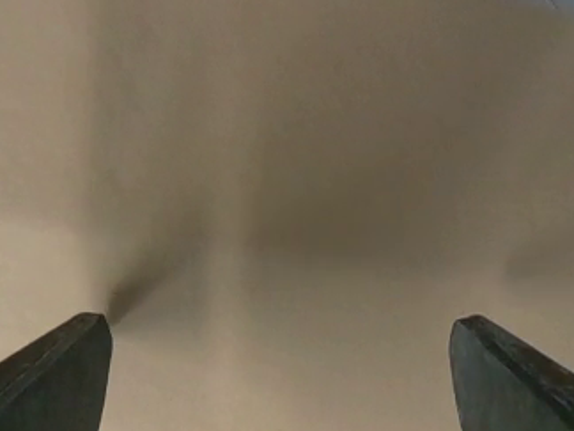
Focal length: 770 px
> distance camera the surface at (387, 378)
0.180 m.
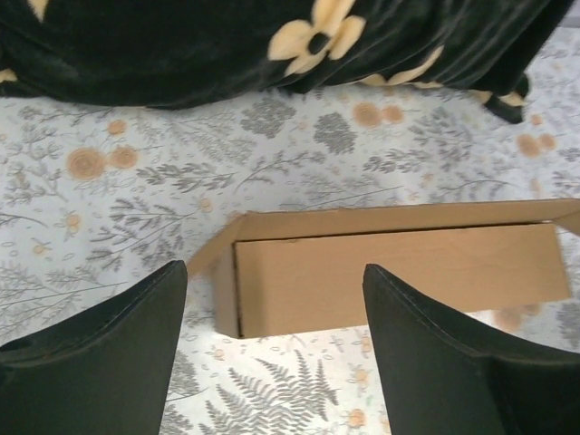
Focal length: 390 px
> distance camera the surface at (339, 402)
0.410 m.
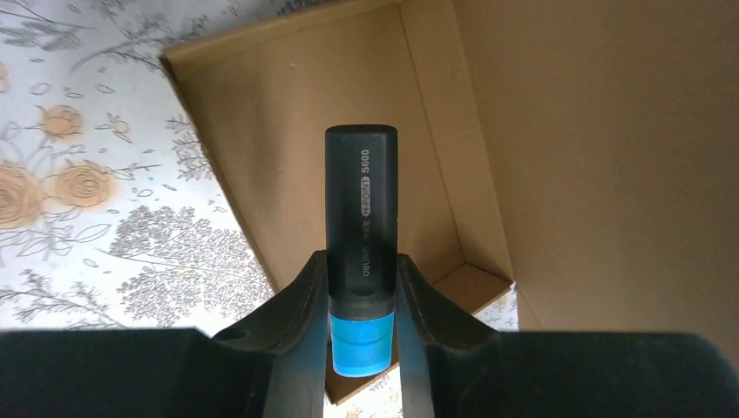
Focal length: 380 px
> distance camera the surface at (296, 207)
0.292 m.
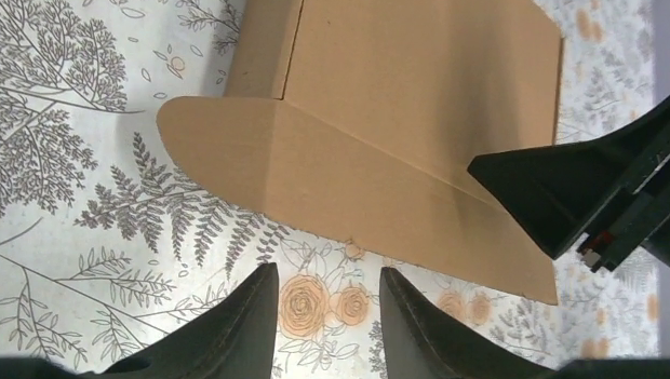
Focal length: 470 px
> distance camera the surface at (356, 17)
0.255 m.
